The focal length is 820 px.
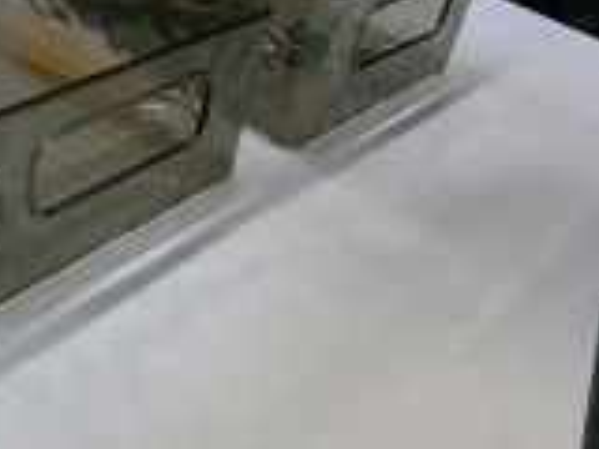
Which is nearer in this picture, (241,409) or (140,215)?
(241,409)

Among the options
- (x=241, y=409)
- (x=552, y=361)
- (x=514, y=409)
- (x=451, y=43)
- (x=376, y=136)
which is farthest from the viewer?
(x=451, y=43)

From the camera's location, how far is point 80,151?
13.54 inches

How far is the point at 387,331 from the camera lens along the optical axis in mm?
300

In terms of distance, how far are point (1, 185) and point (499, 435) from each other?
17.9 cm

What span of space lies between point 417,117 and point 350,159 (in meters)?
0.062

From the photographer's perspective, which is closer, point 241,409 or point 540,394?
point 241,409

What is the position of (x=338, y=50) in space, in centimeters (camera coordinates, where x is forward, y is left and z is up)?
(36.4, -1.6, 7.5)

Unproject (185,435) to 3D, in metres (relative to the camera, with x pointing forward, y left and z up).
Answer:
(0.244, 0.035, -0.065)

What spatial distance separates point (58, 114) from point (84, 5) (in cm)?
15.5

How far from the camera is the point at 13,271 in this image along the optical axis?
0.855 feet

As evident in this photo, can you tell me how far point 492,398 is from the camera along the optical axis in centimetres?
28.6

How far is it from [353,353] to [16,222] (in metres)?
0.124

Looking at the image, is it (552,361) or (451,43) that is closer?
(552,361)

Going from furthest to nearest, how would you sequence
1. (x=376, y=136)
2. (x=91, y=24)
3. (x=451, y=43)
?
(x=451, y=43)
(x=376, y=136)
(x=91, y=24)

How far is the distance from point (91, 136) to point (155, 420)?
15.4 centimetres

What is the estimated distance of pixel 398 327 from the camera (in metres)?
0.304

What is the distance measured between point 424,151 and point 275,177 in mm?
86

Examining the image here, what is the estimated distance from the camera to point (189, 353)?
271mm

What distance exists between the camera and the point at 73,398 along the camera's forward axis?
24.5cm

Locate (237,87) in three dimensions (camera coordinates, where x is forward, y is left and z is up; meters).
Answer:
(0.319, 0.025, 0.053)

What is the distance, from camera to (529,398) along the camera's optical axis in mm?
290

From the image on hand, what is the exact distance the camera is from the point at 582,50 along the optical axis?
549mm
